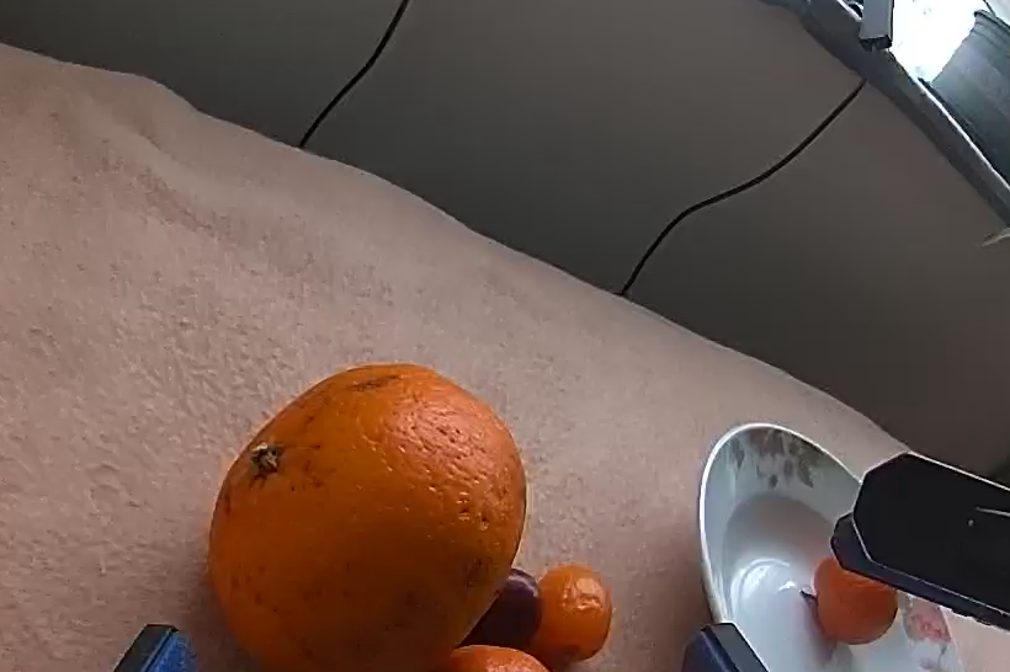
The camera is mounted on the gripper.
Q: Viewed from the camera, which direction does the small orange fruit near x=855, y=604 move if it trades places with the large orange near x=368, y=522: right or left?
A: Left
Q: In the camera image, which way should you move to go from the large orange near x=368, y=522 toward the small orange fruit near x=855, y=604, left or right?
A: Right
